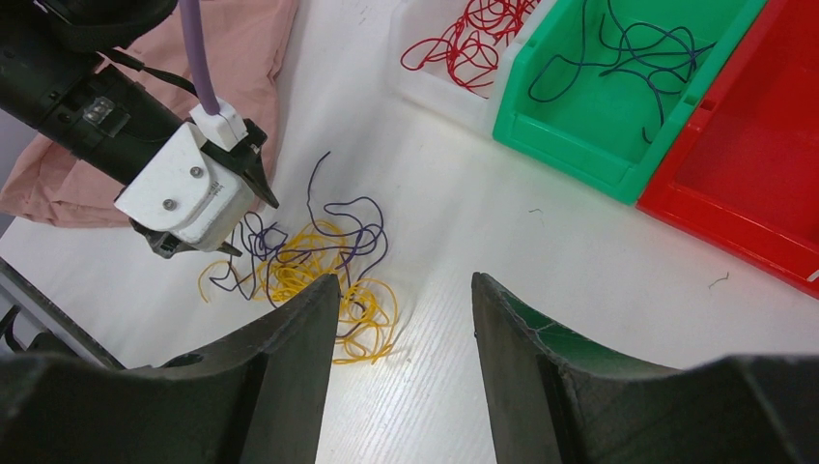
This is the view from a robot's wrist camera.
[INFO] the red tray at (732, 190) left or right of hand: right
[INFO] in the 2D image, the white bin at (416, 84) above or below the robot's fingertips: above
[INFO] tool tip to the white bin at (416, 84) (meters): 0.268
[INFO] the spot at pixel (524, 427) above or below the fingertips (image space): below
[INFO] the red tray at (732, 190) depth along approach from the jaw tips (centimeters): 13.4
